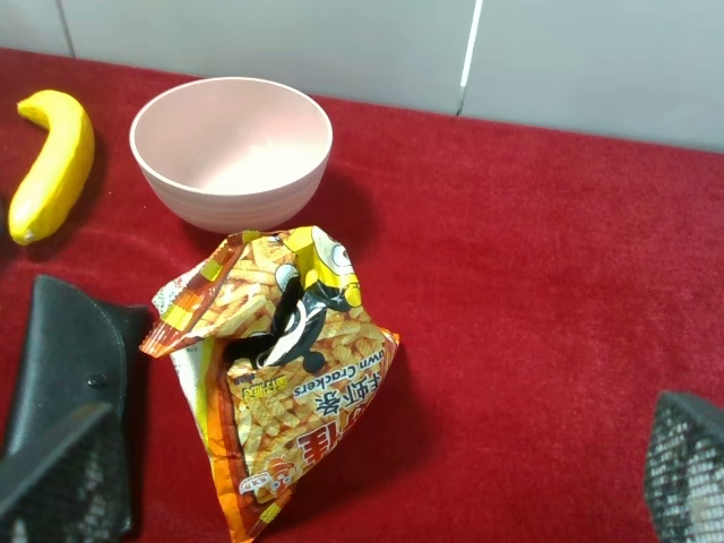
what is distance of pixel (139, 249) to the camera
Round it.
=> Approx. 0.52 m
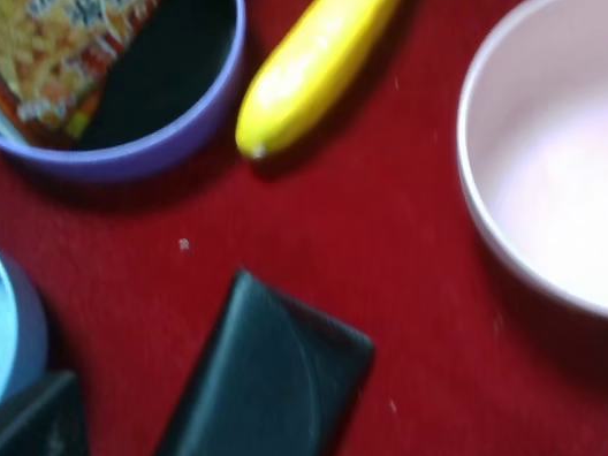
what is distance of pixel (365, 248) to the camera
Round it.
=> Approx. 0.34 m
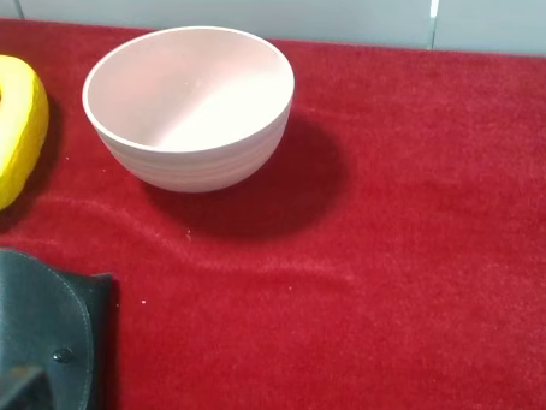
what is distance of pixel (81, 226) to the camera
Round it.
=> Approx. 0.53 m
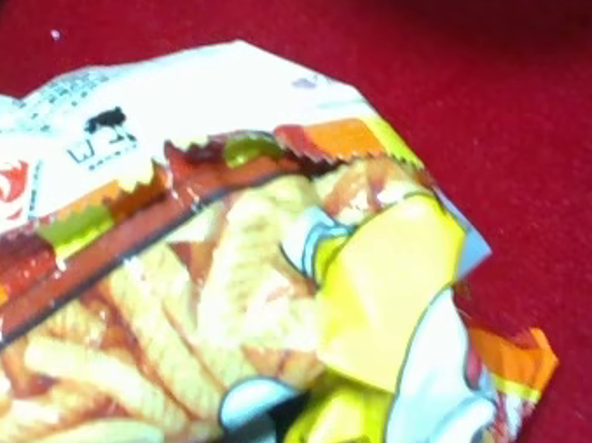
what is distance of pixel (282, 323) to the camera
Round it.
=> Approx. 0.17 m
